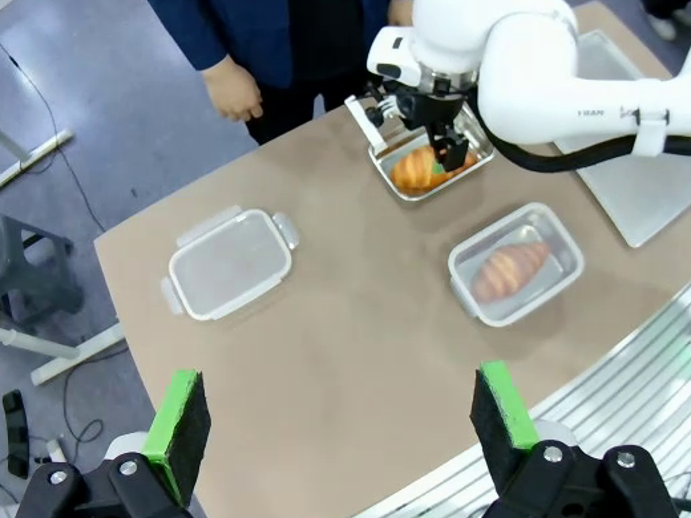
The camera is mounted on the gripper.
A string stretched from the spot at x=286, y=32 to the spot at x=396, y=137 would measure 249 mm.
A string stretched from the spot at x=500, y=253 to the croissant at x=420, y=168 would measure 181 mm.
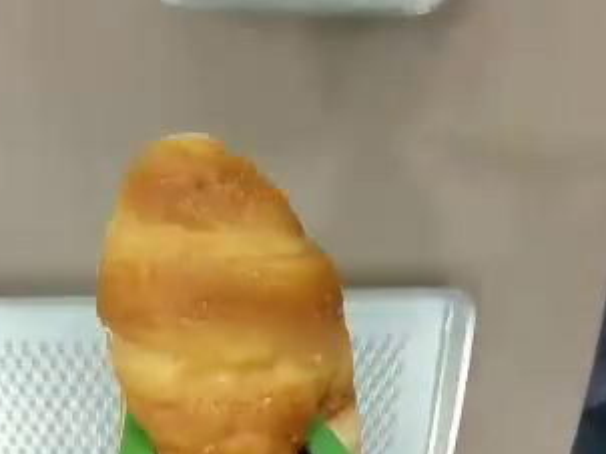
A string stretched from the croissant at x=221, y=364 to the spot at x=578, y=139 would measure 276 mm.
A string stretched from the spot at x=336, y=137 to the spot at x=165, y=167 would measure 201 mm.
